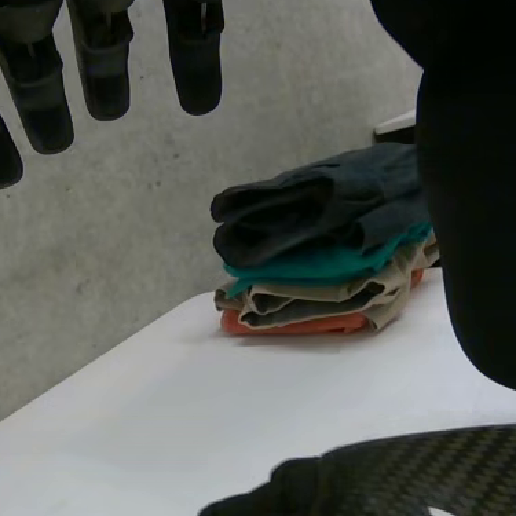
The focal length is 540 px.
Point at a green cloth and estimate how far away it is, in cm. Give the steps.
Location: (335, 264)
Edges: (326, 249), (334, 284)
Size in the image = sqrt((334 - 326)^2 + (284 - 249)^2) = 36 px
True size: about 3.9 cm
Distance from the camera = focal length * true size / size in the image = 540 * 3.9 / 36 = 58.5 cm
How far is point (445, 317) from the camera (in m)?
0.57
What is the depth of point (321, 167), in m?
0.55
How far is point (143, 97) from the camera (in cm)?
91.8
